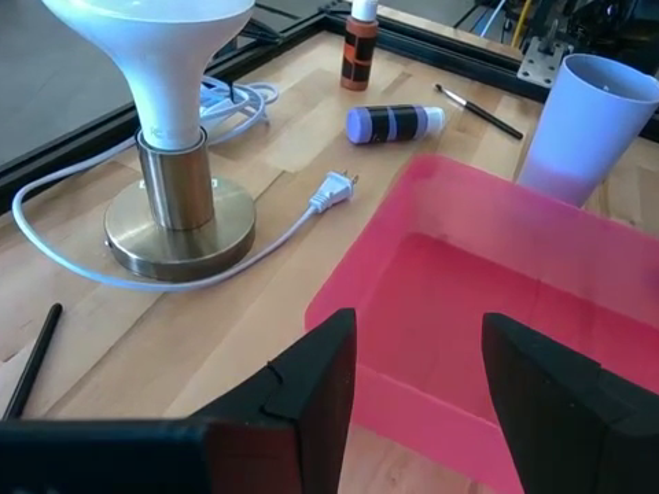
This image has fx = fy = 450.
Is the left half of the image free of the part of the pink tray @ [472, 247]?
[a] yes
[b] no
a
After turning this image 90 degrees to the right, is the white ball-topped lamp @ [179, 218] in the bottom or top half?
[a] bottom
[b] top
b
Are both of these false from the camera's view: 'the white ball-topped lamp @ [179, 218] is right of the gripper' and 'the gripper is left of the white ball-topped lamp @ [179, 218]'?
[a] no
[b] yes
b
